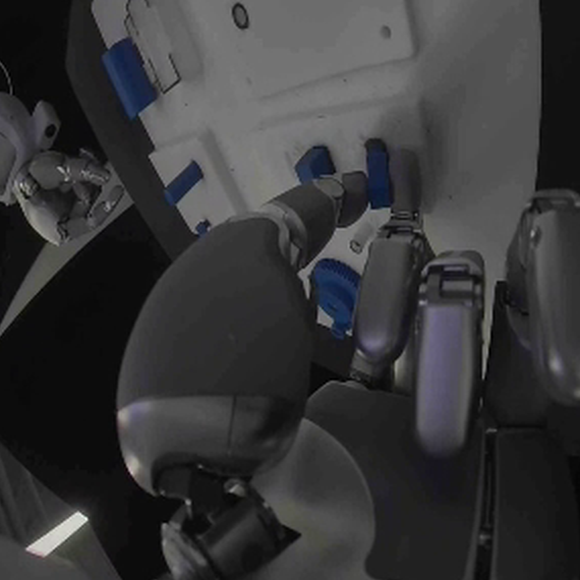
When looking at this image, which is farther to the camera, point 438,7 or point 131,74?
point 131,74

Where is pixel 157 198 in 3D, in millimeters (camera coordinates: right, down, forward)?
(-246, -124, 472)

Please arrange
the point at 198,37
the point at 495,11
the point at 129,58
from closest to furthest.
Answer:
the point at 495,11 → the point at 198,37 → the point at 129,58

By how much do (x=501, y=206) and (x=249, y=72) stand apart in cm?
15.2

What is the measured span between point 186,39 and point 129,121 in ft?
0.84

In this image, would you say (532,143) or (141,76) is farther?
(141,76)

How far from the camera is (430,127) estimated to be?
0.11 meters

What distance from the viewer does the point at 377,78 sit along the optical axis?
0.11 metres

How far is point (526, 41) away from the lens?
5.7 centimetres

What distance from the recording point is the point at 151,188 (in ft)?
1.52

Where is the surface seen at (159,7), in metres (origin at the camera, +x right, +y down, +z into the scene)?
(-0.099, -0.147, 0.140)

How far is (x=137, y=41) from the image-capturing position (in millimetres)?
186

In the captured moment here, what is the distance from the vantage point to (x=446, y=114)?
97 millimetres

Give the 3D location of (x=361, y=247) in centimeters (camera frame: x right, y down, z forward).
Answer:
(4.5, -2.2, 17.2)

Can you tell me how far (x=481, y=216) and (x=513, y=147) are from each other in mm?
37

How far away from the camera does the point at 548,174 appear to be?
8.4cm

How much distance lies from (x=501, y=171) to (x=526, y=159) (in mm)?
13

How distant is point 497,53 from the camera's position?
2.64 inches

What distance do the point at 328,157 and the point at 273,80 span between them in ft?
0.15

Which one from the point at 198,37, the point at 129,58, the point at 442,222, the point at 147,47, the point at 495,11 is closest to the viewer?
the point at 495,11

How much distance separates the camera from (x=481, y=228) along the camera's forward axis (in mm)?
122

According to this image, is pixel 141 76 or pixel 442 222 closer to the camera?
pixel 442 222

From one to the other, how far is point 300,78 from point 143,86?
192 mm
